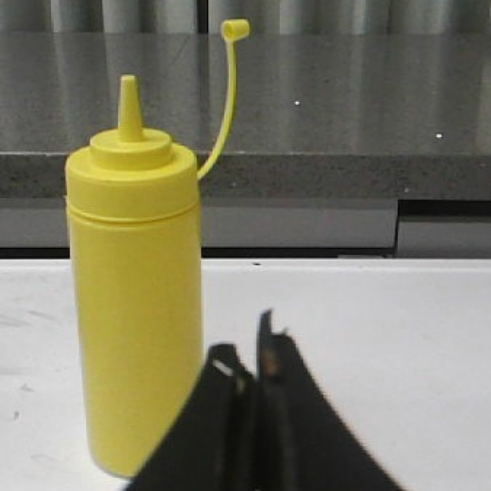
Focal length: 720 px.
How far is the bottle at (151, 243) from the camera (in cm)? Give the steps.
Actual size ≈ 6.2 cm
Edges: (69, 232), (201, 251)
Size in the image = √((201 - 69)² + (251 - 232)²) = 133 px
Distance from the camera = focal length · actual size / size in the image = 720 · 6.2 / 133 = 33.6 cm
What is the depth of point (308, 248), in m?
0.613
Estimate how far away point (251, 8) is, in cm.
117.9
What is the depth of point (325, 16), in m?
1.188
